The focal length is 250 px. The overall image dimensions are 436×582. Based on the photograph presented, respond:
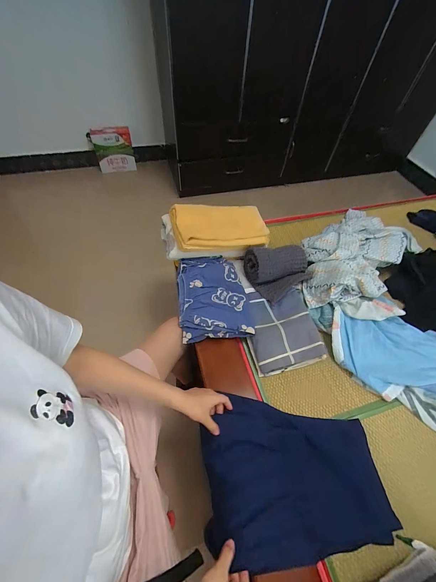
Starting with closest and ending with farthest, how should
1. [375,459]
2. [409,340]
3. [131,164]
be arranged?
1. [375,459]
2. [409,340]
3. [131,164]

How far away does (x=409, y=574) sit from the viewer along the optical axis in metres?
0.455

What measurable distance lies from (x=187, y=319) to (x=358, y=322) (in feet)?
1.664

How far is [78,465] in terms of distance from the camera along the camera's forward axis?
253mm

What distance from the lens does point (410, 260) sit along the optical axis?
2.882ft

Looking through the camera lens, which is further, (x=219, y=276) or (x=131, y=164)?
(x=131, y=164)

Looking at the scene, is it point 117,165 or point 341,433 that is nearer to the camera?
point 341,433

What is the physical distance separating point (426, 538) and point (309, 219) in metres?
1.009

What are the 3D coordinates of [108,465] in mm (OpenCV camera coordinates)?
(-175, 278, 397)

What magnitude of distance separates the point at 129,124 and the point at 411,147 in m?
2.084

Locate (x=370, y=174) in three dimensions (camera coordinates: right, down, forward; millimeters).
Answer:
(1304, -991, 2121)

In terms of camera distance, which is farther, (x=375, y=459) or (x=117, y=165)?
(x=117, y=165)

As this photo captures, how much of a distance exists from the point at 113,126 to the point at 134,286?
1172 millimetres

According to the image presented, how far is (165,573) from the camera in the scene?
1.353ft

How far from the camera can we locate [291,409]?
2.100ft

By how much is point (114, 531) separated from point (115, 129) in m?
1.916

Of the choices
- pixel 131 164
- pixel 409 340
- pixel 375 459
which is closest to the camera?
pixel 375 459

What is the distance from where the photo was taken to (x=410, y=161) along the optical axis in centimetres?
198.4

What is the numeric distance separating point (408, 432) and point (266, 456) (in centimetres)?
39.4

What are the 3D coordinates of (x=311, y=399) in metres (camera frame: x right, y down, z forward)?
(0.247, 0.289, 0.660)

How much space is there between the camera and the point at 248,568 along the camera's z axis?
1.436 ft

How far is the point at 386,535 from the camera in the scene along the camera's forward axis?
0.496 metres

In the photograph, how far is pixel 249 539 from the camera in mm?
459
